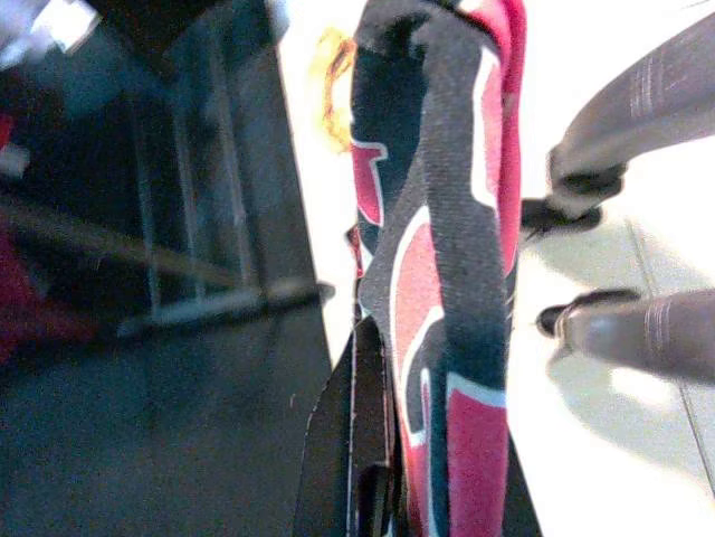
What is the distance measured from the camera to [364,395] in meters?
0.08

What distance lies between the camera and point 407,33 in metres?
0.08

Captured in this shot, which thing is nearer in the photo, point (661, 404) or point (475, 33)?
point (475, 33)

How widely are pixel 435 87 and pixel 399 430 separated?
0.05m

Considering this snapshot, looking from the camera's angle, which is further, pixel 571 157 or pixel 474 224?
pixel 571 157

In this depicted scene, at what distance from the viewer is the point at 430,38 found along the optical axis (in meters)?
0.07

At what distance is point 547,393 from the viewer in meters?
0.86

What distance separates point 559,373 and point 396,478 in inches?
34.52

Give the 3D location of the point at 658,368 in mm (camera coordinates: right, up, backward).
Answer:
(276, -95, -412)

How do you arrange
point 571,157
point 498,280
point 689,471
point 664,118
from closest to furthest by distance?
point 498,280 → point 664,118 → point 571,157 → point 689,471

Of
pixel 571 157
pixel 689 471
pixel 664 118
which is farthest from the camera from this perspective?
pixel 689 471

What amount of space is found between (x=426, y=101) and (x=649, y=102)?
0.37 metres

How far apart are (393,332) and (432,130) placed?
31mm

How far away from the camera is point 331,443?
73 millimetres

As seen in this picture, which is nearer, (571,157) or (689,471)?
(571,157)

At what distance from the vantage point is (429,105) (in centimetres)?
6.4

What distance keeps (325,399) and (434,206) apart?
4.2 cm

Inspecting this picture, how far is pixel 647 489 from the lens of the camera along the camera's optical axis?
0.79 m

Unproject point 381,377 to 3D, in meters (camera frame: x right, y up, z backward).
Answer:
(0.004, -0.020, -0.079)

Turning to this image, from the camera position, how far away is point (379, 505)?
6.8 cm

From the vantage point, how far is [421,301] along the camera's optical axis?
0.218 ft

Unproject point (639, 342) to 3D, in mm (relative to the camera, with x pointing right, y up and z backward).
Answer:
(267, -74, -426)

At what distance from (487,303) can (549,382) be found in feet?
2.94
